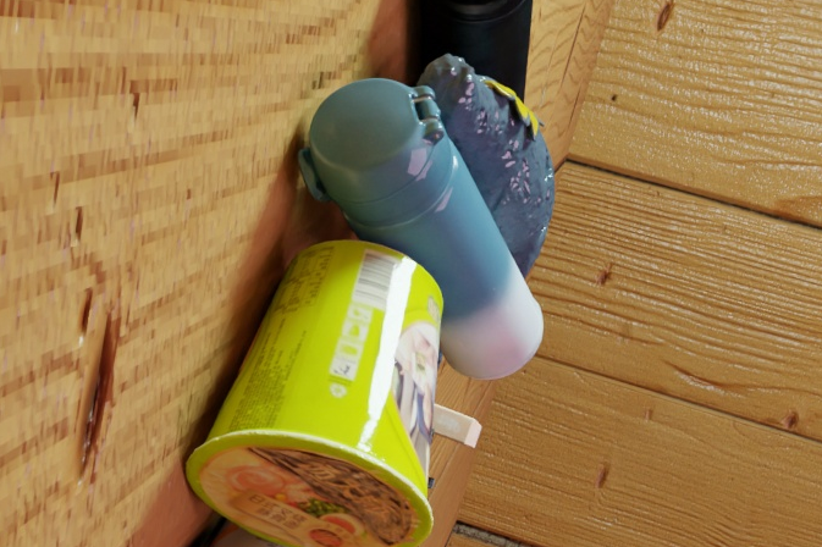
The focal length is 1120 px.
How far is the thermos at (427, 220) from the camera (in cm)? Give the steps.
Edge pixels: (344, 85), (493, 379)
True size across the view: about 17.1 cm
Size in pixels = sqrt((493 - 344)^2 + (379 - 85)^2) = 330 px
Depth = focal length * true size / size in pixels = 1120 * 17.1 / 330 = 58.0 cm
